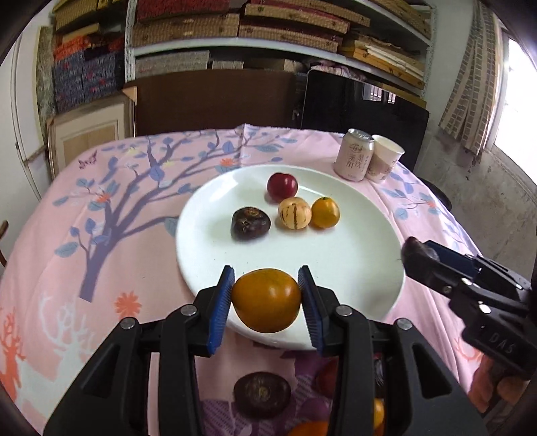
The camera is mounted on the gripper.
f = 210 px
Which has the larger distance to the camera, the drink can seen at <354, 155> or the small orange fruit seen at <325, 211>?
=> drink can
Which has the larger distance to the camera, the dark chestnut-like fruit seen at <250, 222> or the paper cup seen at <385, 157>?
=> paper cup
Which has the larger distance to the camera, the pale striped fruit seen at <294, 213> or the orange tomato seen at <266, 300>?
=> pale striped fruit
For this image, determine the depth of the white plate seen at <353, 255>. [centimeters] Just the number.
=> 23.0
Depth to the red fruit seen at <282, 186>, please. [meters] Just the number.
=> 0.263
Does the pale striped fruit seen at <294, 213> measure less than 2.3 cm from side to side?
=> nope
